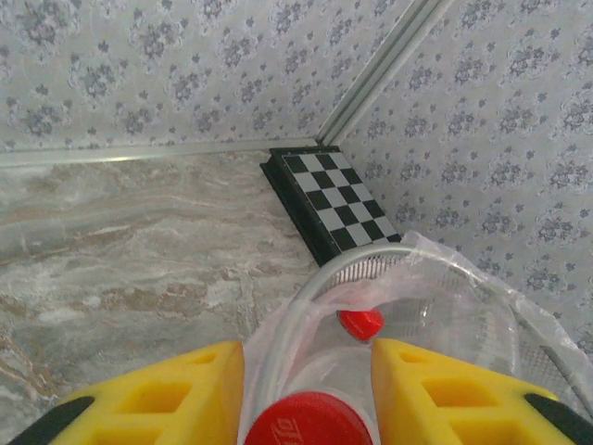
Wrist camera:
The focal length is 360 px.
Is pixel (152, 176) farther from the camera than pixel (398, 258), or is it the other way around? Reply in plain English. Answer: Pixel (152, 176) is the farther one.
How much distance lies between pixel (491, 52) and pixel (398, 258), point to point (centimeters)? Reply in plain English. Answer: Approximately 51.2 cm.
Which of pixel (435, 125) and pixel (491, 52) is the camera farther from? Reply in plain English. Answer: I think pixel (435, 125).
